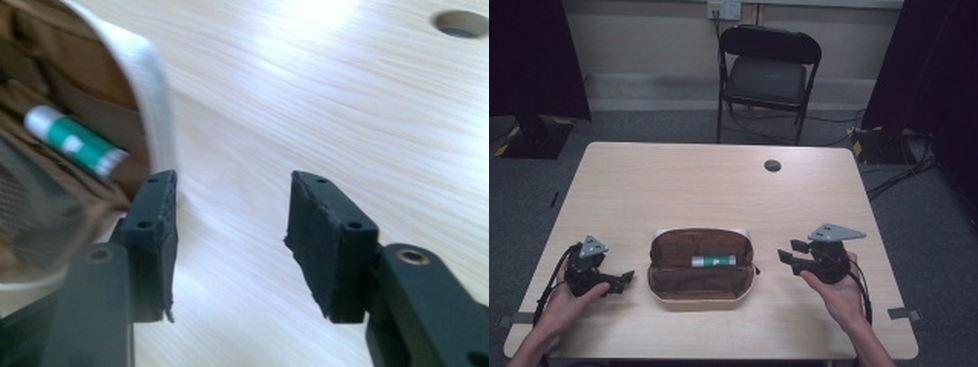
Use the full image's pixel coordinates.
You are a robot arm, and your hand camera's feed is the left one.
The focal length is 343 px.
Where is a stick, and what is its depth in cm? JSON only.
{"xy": [77, 141], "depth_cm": 22.6}
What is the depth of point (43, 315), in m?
0.061
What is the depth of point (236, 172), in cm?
23.6
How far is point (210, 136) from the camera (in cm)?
25.8
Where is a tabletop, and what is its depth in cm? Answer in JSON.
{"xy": [461, 22], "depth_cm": 32.9}
